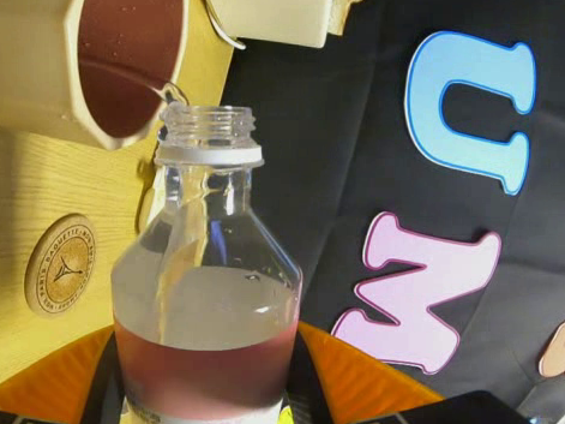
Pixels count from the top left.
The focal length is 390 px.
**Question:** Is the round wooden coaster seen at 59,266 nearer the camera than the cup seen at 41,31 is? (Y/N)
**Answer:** N.

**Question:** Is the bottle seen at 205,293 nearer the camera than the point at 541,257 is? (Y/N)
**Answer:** Y.

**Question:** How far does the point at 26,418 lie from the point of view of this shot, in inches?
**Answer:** 2.6 in.

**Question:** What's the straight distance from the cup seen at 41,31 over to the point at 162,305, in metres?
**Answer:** 0.085 m.

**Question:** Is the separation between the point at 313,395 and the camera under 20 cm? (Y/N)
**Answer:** Y.

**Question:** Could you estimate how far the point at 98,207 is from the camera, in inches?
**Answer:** 12.0 in.

